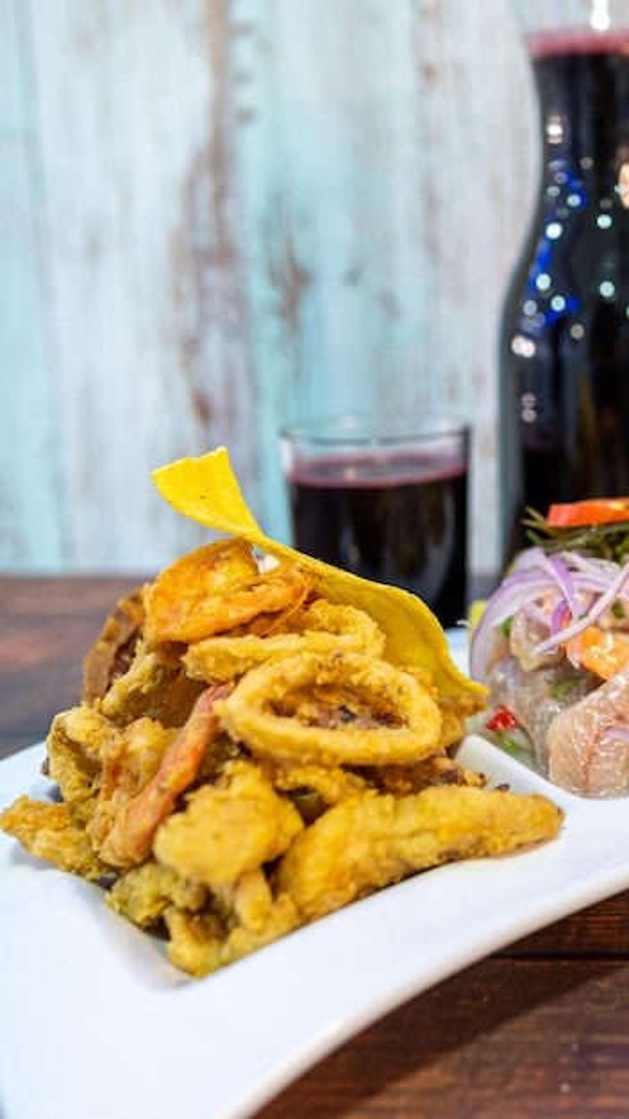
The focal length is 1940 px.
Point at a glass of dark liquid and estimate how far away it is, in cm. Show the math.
Location: (385, 501)
Endpoints: (295, 422), (465, 578)
Apparent size = sqrt((465 - 295)**2 + (578 - 422)**2) = 231 px
True size ~ 9.7 cm
Distance from the camera = focal length * true size / apparent size = 1940 * 9.7 / 231 = 81.5 cm
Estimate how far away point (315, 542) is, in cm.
82.3
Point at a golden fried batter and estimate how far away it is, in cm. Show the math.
Location: (406, 839)
Endpoints: (277, 875), (549, 803)
Apparent size = sqrt((549 - 277)**2 + (875 - 803)**2) = 281 px
True size ~ 7.0 cm
Distance from the camera = focal length * true size / apparent size = 1940 * 7.0 / 281 = 48.3 cm
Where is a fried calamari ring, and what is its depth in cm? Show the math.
Location: (358, 703)
Endpoints: (217, 705), (440, 717)
Apparent size = sqrt((440 - 217)**2 + (717 - 705)**2) = 223 px
True size ~ 5.7 cm
Distance from the camera = focal length * true size / apparent size = 1940 * 5.7 / 223 = 49.6 cm
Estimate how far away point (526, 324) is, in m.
0.827
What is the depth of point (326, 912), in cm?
47.2
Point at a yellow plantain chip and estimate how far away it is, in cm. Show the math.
Location: (381, 601)
Endpoints: (170, 465), (485, 690)
Apparent size = sqrt((485 - 170)**2 + (690 - 465)**2) = 387 px
True size ~ 11.0 cm
Distance from the camera = focal length * true size / apparent size = 1940 * 11.0 / 387 = 55.1 cm
